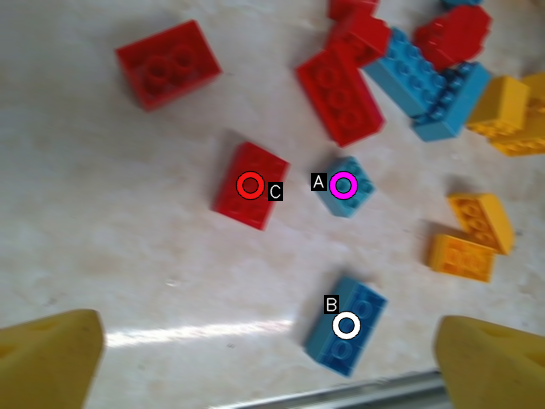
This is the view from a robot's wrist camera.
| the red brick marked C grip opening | 34 mm |
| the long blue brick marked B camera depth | 237 mm |
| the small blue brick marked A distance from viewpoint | 231 mm |
